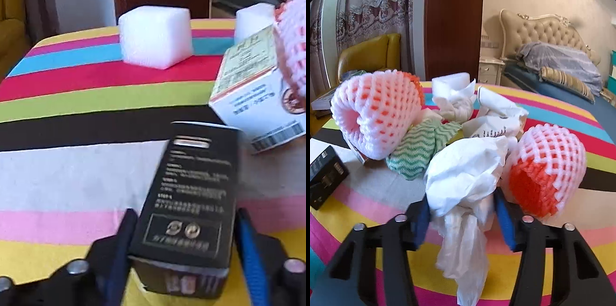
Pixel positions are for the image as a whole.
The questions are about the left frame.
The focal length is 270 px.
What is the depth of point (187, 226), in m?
0.10
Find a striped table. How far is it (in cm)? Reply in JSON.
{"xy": [14, 176], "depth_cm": 17.7}
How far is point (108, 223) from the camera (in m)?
0.15
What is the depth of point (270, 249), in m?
0.09
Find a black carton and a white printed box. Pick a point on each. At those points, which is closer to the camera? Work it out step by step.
Black carton: pixel (188, 208), depth ≈ 11.0 cm
White printed box: pixel (258, 98), depth ≈ 15.3 cm
Comparison: 11.0 < 15.3
Answer: black carton
